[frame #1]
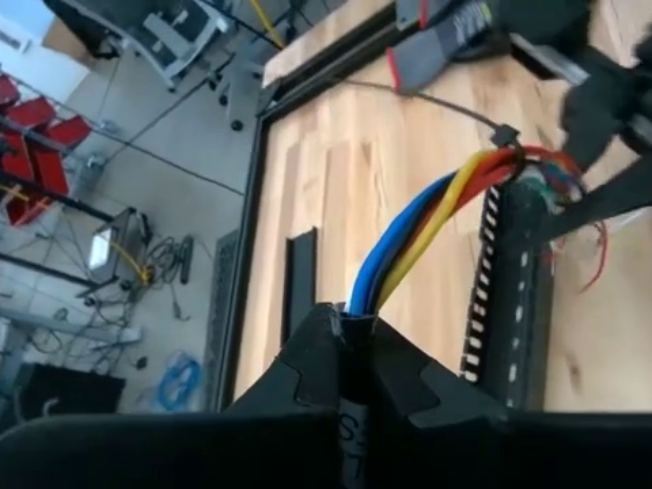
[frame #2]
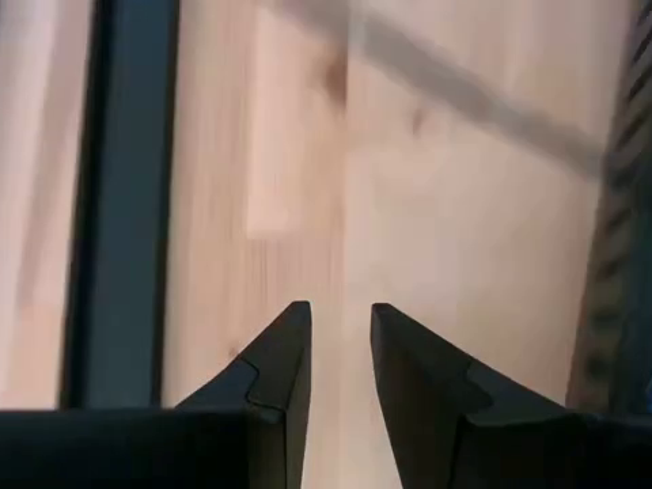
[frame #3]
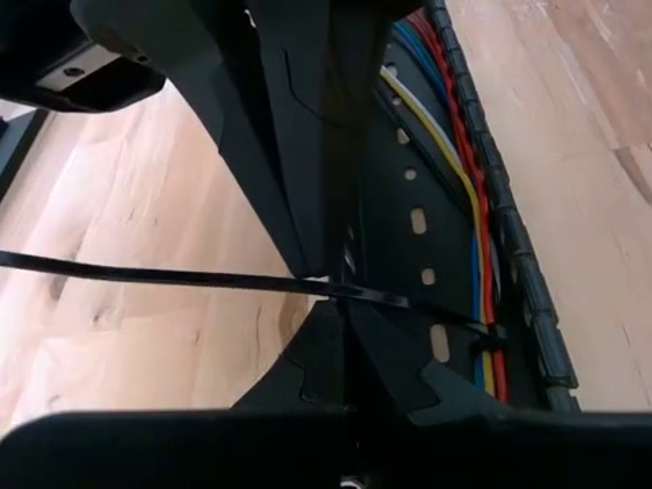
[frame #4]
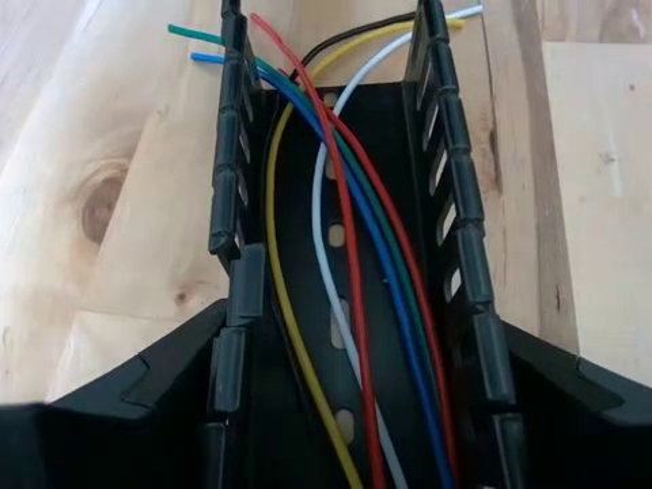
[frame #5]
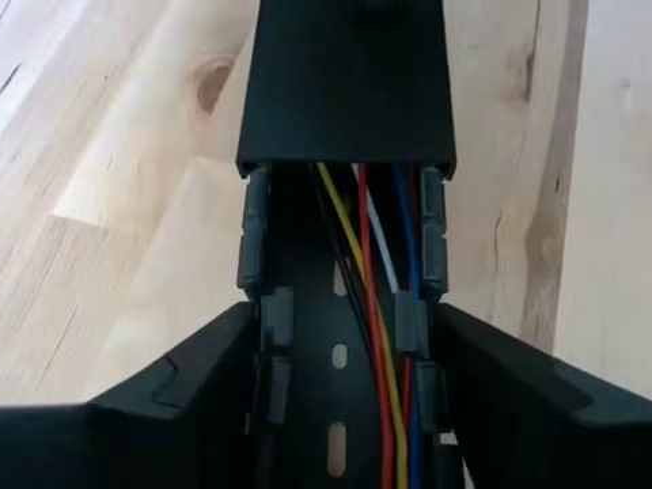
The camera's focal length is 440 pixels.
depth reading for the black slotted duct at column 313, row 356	0.101 m
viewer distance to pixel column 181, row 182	0.157 m
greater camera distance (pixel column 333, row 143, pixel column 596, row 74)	pixel column 596, row 74
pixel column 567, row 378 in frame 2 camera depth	0.154 m
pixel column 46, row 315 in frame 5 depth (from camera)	0.140 m
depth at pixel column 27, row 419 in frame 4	0.033 m
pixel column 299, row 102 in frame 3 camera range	0.100 m
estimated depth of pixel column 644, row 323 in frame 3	0.129 m
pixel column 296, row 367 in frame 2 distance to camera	0.070 m
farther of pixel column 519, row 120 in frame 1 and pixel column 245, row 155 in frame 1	pixel column 245, row 155 in frame 1
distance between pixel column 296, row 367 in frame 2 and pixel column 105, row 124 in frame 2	0.215 m
